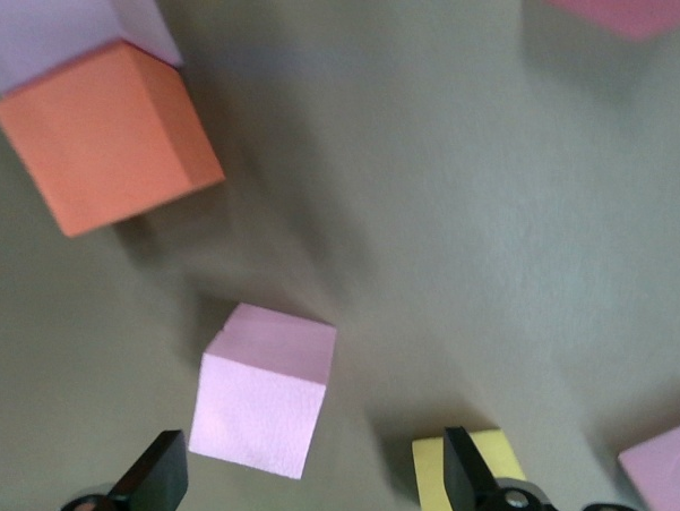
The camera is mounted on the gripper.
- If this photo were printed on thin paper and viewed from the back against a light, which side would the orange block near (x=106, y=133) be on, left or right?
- Right
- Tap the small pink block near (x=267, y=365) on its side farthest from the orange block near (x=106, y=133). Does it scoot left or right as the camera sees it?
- Left
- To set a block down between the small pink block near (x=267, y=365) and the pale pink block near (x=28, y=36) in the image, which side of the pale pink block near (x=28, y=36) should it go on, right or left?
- Right
